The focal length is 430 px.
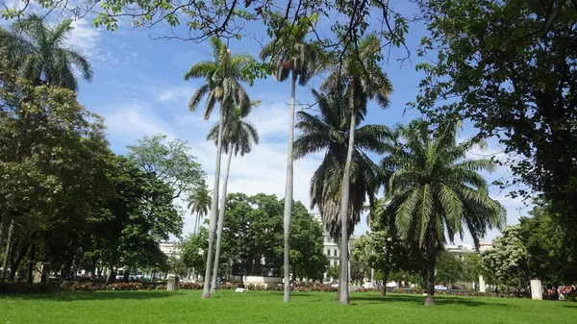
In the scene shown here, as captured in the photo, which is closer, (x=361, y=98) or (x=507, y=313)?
(x=507, y=313)

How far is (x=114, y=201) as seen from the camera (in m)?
32.6

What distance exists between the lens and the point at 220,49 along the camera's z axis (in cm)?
2806

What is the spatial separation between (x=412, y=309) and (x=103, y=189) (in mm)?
17167

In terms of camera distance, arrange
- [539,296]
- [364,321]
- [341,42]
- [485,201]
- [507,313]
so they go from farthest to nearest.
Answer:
[539,296]
[485,201]
[507,313]
[364,321]
[341,42]

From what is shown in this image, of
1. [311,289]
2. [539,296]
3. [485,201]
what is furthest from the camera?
[311,289]

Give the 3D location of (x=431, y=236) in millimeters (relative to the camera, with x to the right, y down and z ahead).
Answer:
(7465, 3871, 22578)

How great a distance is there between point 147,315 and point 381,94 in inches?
613

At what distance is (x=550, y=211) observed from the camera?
10281 millimetres

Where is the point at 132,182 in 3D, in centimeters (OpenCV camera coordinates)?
(-1203, 155, 3325)

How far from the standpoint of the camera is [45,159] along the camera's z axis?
19.9m

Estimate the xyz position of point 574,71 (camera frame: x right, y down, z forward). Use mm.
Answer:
(5361, -1694, 8094)

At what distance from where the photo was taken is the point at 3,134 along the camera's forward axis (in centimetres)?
1950

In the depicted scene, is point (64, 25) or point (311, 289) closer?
point (64, 25)

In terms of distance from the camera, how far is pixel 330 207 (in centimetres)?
2514

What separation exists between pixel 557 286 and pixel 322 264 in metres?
25.0

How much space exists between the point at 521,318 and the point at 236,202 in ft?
121

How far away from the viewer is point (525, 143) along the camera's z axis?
8203 mm

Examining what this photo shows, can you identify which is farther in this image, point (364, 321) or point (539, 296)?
point (539, 296)

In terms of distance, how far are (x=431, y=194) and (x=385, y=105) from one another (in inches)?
224

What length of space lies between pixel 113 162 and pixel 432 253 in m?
18.2

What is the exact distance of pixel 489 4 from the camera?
8.00m

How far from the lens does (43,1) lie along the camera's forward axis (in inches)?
204
